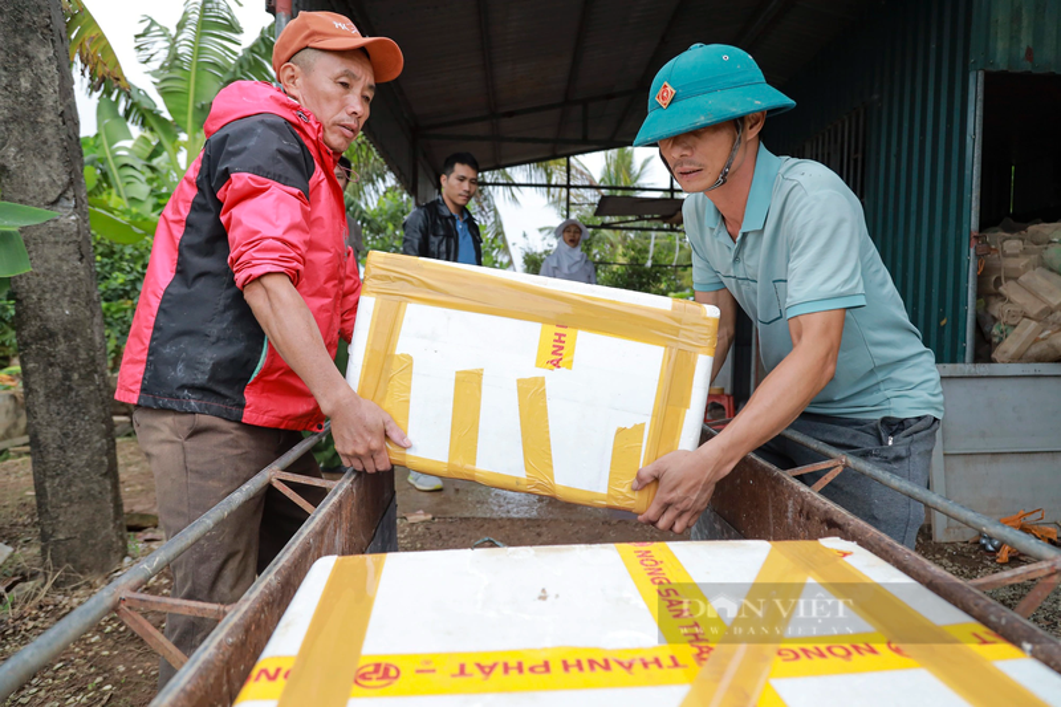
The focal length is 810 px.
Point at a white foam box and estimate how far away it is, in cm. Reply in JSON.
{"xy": [532, 377], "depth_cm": 130.1}
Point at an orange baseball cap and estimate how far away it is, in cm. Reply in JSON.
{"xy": [336, 41], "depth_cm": 148.5}
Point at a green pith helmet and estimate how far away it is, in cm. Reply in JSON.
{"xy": [707, 92], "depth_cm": 137.7}
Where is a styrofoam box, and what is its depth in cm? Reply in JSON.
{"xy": [513, 357], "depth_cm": 130.8}
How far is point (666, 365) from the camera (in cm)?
129.6
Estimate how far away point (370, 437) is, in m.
1.312
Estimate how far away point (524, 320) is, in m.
1.314
